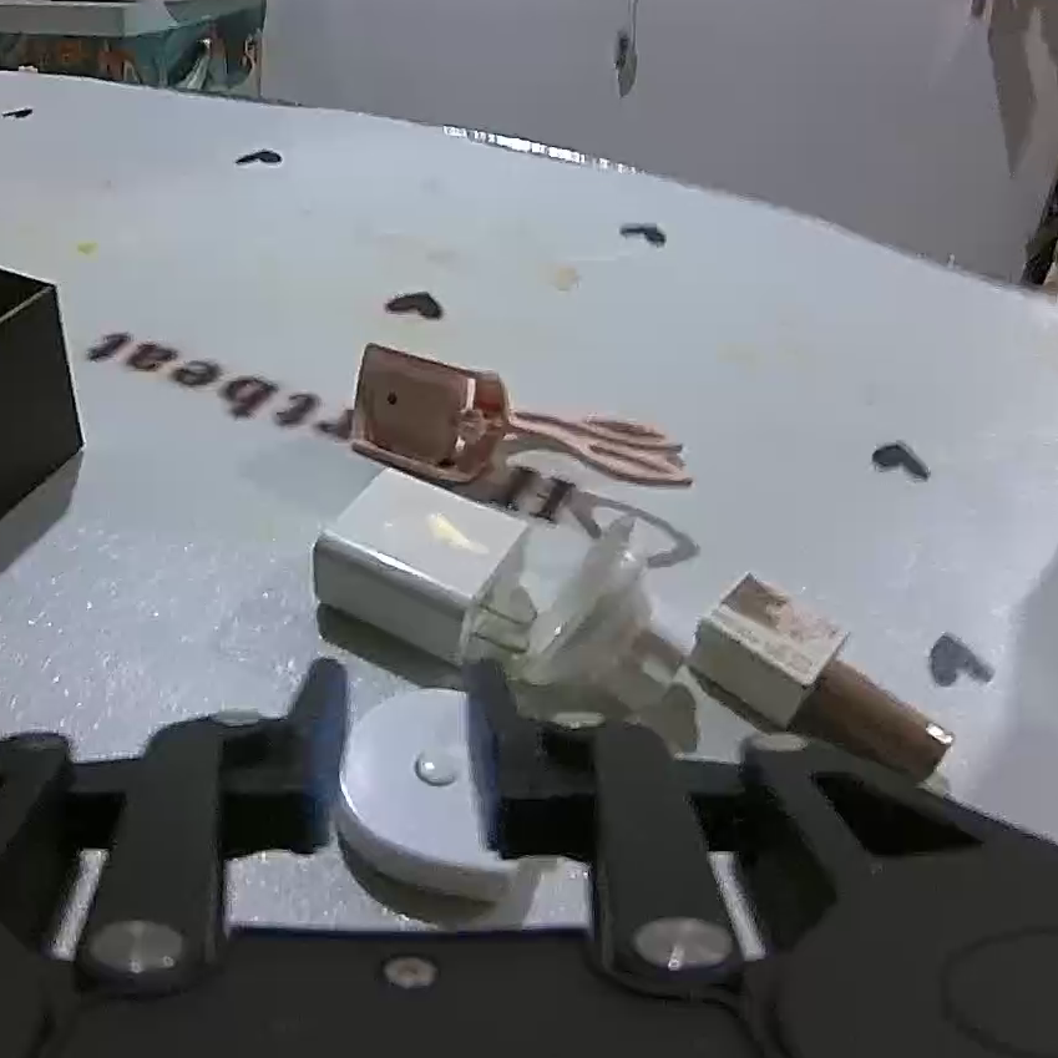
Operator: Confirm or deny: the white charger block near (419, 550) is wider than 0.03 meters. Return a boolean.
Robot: True
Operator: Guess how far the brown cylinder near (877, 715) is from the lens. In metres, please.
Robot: 0.231
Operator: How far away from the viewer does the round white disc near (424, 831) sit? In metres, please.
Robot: 0.202
